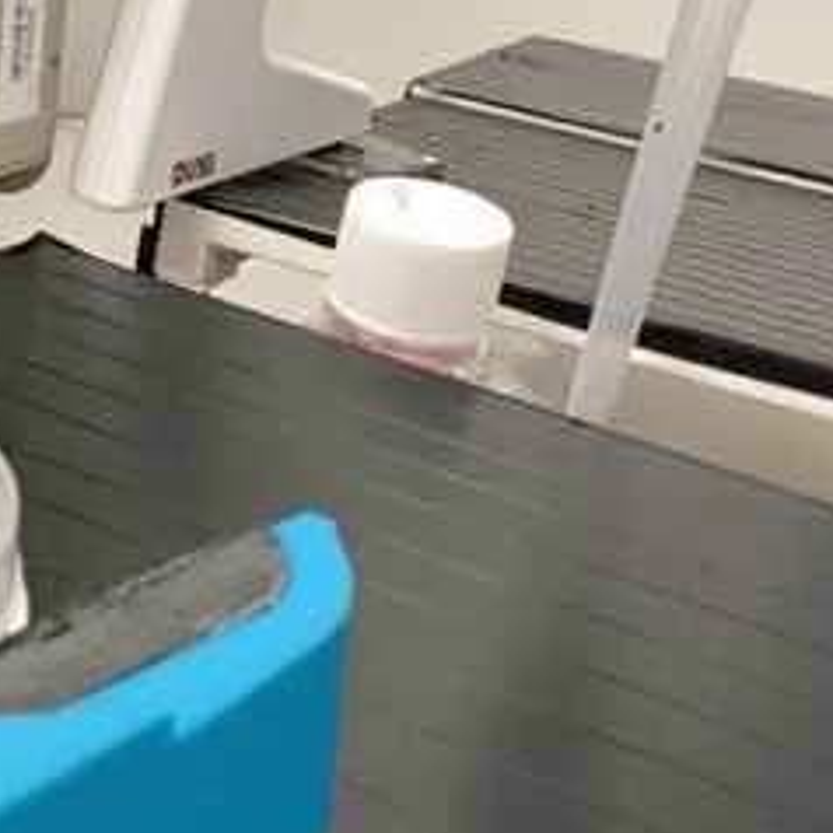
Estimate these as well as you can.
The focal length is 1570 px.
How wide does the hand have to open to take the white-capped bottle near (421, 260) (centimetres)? 3.9 centimetres
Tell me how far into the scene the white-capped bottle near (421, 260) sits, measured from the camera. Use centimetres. 34.5 centimetres
